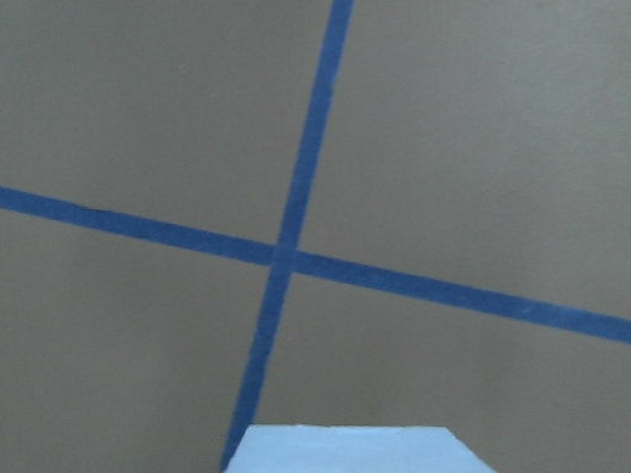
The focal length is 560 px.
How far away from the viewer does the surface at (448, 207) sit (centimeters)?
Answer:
24.7 centimeters
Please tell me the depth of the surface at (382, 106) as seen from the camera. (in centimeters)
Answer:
25.5 centimeters
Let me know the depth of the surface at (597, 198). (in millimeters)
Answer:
245 millimeters
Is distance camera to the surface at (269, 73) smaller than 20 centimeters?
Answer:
nope
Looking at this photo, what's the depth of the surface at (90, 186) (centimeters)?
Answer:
25.6 centimeters
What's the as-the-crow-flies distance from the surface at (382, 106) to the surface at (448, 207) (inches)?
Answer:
2.1 inches
